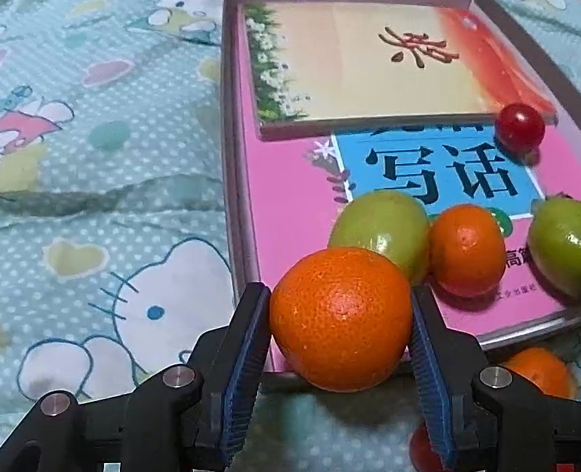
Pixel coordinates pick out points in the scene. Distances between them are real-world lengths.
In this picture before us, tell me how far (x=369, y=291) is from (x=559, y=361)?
95 millimetres

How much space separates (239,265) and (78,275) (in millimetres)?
78

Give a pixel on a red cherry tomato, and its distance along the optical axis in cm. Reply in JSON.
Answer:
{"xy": [520, 127], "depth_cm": 21.0}

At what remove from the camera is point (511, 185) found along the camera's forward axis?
21.3cm

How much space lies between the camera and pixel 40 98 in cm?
21.6

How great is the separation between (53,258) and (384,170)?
0.553 feet

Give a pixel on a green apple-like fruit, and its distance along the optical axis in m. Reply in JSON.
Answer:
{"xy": [382, 229], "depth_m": 0.150}

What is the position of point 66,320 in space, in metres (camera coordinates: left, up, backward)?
(0.091, -0.036, -0.153)

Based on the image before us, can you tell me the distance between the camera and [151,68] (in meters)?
0.240

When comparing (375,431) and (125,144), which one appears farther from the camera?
(125,144)

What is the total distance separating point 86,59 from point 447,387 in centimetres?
27.2

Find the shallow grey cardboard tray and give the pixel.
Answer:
(232,129)

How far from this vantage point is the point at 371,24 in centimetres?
27.8

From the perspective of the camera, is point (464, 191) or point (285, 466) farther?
point (464, 191)

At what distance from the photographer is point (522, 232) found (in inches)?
7.69

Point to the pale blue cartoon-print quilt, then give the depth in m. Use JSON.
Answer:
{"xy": [7, 198], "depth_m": 0.175}

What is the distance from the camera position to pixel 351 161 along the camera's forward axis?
21.5 cm

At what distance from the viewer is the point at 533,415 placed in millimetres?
63

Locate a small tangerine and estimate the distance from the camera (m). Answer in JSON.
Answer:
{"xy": [466, 249], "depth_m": 0.155}

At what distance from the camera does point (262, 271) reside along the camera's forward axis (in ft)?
0.583

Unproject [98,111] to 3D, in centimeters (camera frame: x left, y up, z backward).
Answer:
(10.7, 6.4, -20.9)
